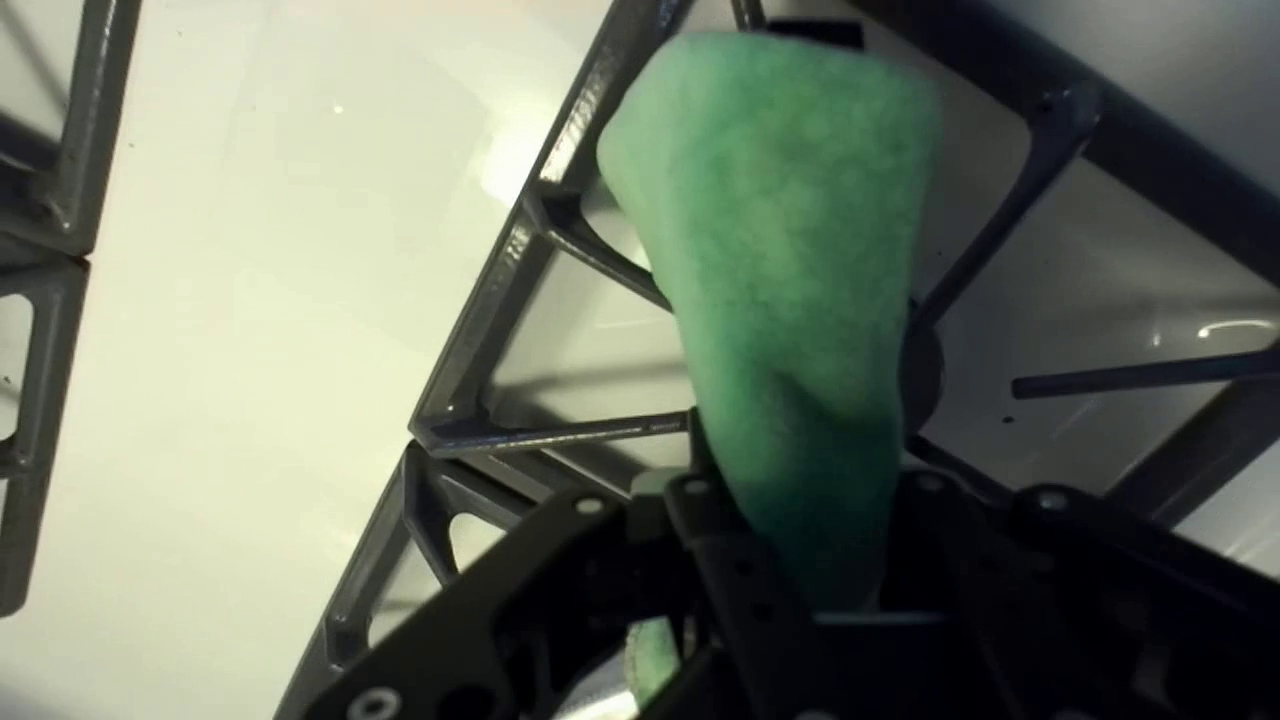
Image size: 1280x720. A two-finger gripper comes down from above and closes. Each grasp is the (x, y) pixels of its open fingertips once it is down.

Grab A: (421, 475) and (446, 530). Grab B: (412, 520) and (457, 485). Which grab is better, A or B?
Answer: B

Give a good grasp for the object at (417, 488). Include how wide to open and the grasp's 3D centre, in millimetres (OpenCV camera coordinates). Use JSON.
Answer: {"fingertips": [[371, 464], [490, 542]], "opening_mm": 59, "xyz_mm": [-89, 58, 306]}

